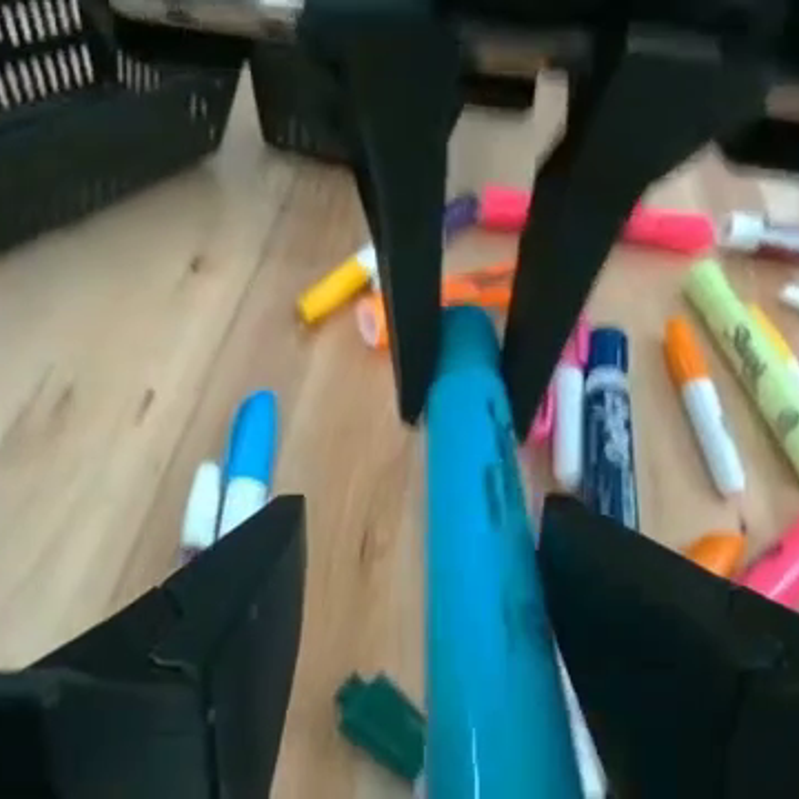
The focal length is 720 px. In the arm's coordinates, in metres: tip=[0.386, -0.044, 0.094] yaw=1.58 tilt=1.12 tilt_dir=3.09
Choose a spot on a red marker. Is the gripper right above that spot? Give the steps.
Red marker: pixel (680, 231)
Going straight down, the gripper lands at: (428, 531)
Gap right in the picture: about 0.157 m
Gap up in the picture: about 0.245 m
Picture right, in the arm's axes = (cos(yaw), sin(yaw)) = (cos(1.58), sin(1.58)) = (-0.009, 1.000)
Picture up, in the arm's axes = (-sin(yaw), cos(yaw)) = (-1.000, -0.009)
Move = gap right * picture right + gap up * picture up = 0.157 * (-0.009, 1.000) + 0.245 * (-1.000, -0.009) = (-0.246, 0.155) m
Target = tip + move = (0.386, -0.044) + (-0.246, 0.155) = (0.140, 0.111) m
Distance to move = sqrt((-0.246)^2 + 0.155^2) = 0.291 m
Lined up (within 0.02 m)? 0.291 >= 0.02, so no
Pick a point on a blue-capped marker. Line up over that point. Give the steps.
Blue-capped marker: pixel (256, 418)
Going straight down, the gripper lands at: (428, 531)
Gap right in the picture: about -0.035 m
Gap up in the picture: about 0.101 m
Picture right, in the arm's axes = (cos(yaw), sin(yaw)) = (cos(1.58), sin(1.58)) = (-0.009, 1.000)
Picture up, in the arm's axes = (-sin(yaw), cos(yaw)) = (-1.000, -0.009)
Move = gap right * picture right + gap up * picture up = -0.035 * (-0.009, 1.000) + 0.101 * (-1.000, -0.009) = (-0.101, -0.036) m
Target = tip + move = (0.386, -0.044) + (-0.101, -0.036) = (0.285, -0.080) m
Distance to move = sqrt((-0.101)^2 + (-0.036)^2) = 0.107 m
Lined up to begin with (within 0.02 m)? 0.107 >= 0.02, so no
